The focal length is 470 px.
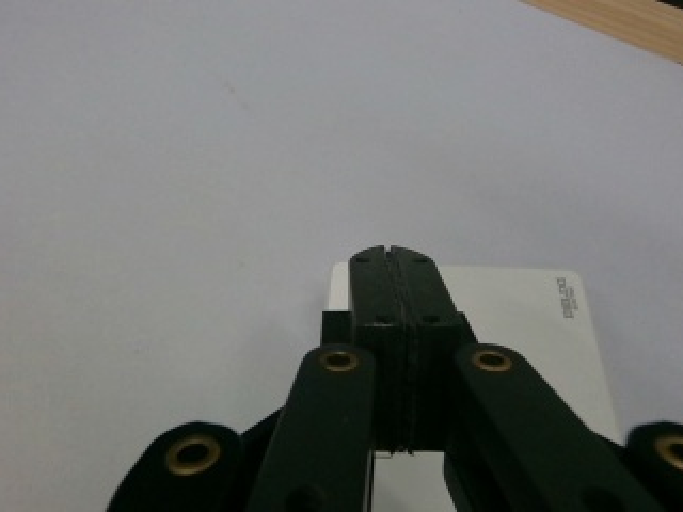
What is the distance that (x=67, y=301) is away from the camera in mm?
184

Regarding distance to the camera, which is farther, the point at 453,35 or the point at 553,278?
the point at 453,35

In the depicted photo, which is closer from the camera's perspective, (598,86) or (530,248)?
(530,248)

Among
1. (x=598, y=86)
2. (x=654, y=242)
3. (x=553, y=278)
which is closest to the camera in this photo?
(x=553, y=278)

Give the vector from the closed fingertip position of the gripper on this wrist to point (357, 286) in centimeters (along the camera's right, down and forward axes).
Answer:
(-0.7, 0.0, -2.1)

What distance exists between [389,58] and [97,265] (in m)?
0.188

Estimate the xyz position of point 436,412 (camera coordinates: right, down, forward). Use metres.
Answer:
(0.016, 0.027, 0.080)

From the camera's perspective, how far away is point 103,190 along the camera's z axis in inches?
8.51

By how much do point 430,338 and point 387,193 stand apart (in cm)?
13.8

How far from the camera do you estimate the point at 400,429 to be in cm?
8.1

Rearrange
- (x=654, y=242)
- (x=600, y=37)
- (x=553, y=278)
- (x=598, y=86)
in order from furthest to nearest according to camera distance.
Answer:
1. (x=600, y=37)
2. (x=598, y=86)
3. (x=654, y=242)
4. (x=553, y=278)

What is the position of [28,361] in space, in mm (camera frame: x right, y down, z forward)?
(-115, 39, 171)

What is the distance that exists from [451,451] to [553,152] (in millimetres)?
184

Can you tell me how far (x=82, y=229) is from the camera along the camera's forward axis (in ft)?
0.671

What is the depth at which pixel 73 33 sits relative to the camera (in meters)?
0.292

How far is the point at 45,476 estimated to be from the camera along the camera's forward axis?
14.9cm

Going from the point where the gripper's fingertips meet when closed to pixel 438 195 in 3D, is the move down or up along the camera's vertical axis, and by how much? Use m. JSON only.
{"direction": "up", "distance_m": 0.034}

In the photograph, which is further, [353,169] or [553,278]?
[353,169]

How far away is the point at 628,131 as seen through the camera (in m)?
0.225

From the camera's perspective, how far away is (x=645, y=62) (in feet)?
0.830

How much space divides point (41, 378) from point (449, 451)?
155 mm

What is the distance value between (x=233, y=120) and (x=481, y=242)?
0.139 m

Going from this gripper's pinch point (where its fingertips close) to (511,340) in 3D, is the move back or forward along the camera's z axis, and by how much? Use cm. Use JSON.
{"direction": "forward", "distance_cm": 3.1}

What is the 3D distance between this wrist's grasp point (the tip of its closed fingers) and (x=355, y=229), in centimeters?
8.8

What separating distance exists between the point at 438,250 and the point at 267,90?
0.438ft

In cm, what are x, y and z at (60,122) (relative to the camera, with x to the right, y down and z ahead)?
(-14.8, -7.0, 24.5)

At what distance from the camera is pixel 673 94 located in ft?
0.780
